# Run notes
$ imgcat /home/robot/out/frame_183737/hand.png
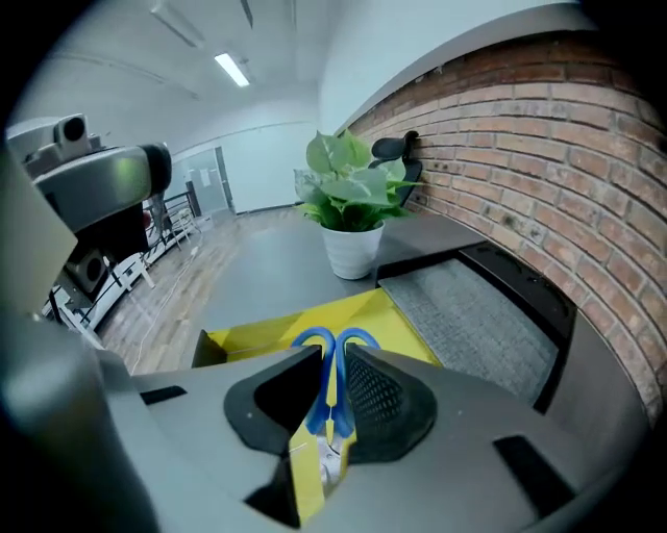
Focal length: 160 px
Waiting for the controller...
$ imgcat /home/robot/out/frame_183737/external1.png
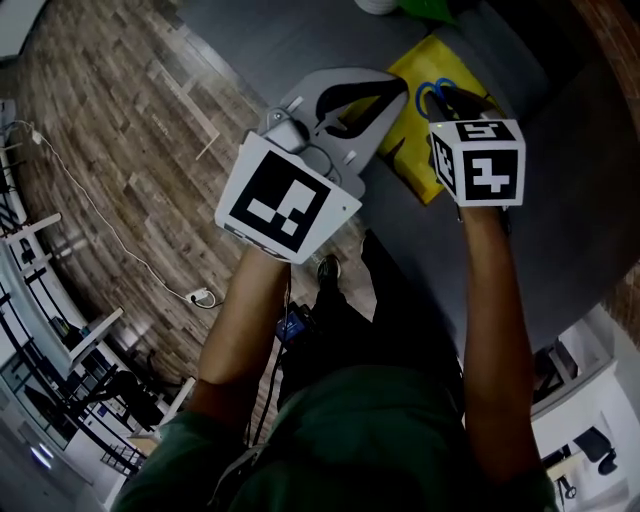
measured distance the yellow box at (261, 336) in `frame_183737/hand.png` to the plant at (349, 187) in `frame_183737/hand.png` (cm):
18.9
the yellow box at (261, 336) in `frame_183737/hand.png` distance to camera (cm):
16.9
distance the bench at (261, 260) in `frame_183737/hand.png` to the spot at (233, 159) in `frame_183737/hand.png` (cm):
433.6
